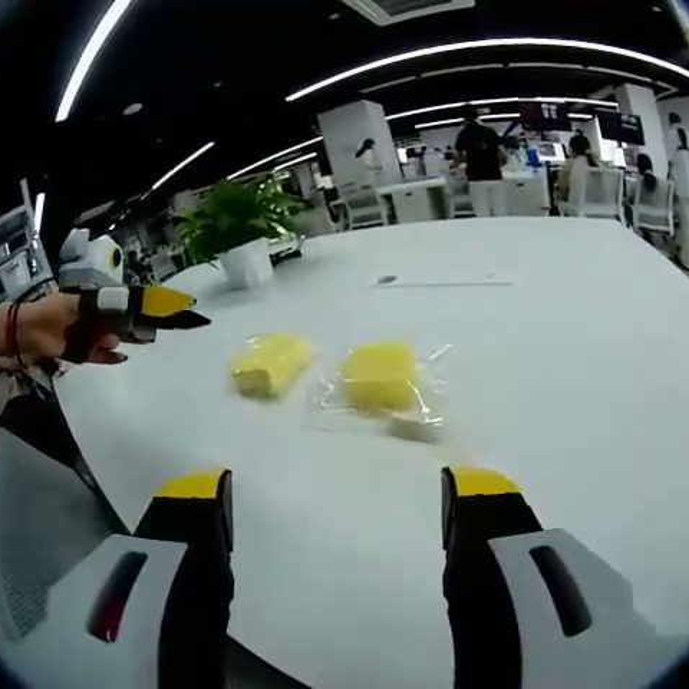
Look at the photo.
To fit around the rectangular block at pixel (270,362), the fingers should spread 11.0 centimeters.
The potted plant at pixel (243,230) and the rectangular block at pixel (270,362) are 54.3 centimeters apart.
The potted plant at pixel (243,230) sits 76.8 centimeters from the camera.
Of the wrapped block at pixel (379,376) and the rectangular block at pixel (270,362), the camera is farther from the rectangular block.
